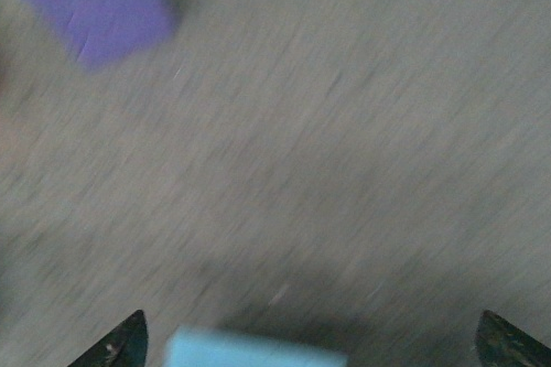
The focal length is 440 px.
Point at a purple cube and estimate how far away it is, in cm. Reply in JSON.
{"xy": [105, 1], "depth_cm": 22.7}
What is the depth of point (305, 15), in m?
0.267
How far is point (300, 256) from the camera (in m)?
0.220
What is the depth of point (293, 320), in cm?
21.1
